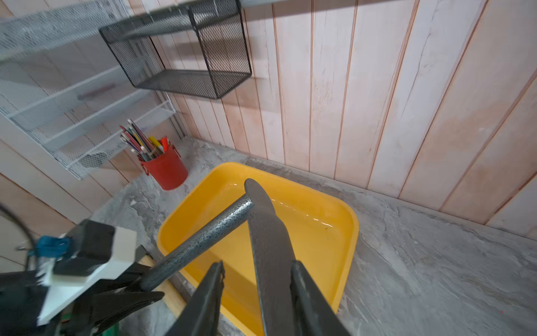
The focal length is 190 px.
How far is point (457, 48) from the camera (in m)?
0.25
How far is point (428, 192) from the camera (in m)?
0.38
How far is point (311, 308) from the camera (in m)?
0.07
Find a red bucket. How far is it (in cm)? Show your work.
Pixel: (166, 168)
Edges: (158, 156), (174, 188)
Size in pixels = √((174 - 158)² + (188 - 156)²) = 36 px
True size ≈ 10.7 cm
Distance = focal length × true size / size in pixels = 190 × 10.7 / 36 = 56.5 cm
